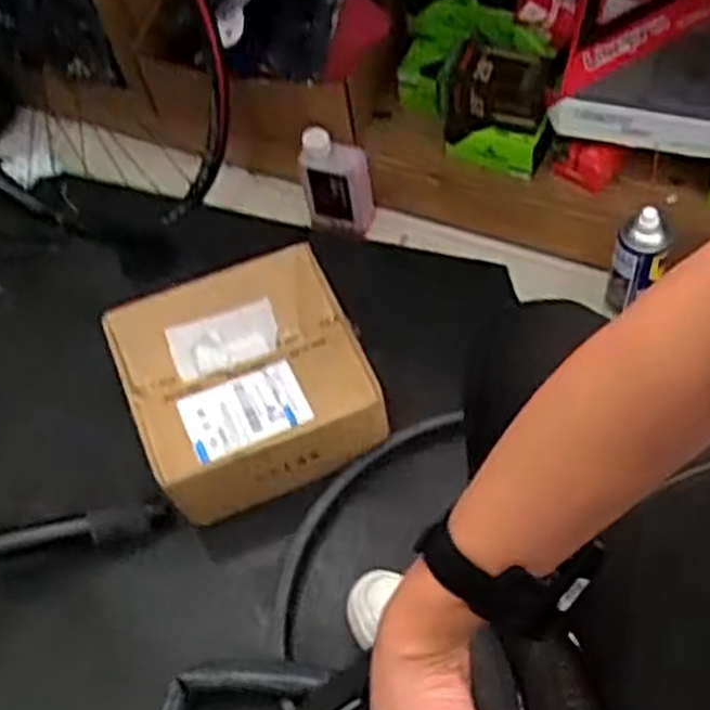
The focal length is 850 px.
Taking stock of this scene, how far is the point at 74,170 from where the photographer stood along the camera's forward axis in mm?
1419

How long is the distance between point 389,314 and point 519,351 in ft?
0.65

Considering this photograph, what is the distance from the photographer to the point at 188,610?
41.43 inches

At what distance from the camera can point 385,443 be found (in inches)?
42.47

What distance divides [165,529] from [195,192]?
0.48 m

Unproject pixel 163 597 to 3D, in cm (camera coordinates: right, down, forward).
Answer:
(-23.3, 30.3, 105.3)

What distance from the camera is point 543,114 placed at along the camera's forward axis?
1.18 m

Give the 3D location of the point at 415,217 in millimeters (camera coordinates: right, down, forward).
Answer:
(99, -197, 1339)

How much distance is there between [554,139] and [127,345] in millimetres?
617

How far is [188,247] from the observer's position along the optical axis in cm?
143.2

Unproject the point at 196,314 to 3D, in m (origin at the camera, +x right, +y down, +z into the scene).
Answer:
(-0.190, -0.040, 1.129)

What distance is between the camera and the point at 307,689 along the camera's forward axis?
0.92 meters

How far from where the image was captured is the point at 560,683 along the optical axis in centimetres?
47.7

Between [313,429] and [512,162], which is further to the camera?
[512,162]

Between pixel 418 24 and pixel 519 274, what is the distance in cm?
37.1

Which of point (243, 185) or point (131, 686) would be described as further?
point (243, 185)

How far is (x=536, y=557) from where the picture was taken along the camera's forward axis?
0.40 meters

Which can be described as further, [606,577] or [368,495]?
[368,495]

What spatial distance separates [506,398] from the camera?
4.088 feet

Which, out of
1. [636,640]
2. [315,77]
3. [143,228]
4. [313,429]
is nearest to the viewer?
[636,640]

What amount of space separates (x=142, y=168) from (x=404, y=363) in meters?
0.47

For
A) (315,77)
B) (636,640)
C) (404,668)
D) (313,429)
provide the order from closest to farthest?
1. (404,668)
2. (636,640)
3. (313,429)
4. (315,77)

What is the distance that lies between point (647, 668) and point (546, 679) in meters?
0.06
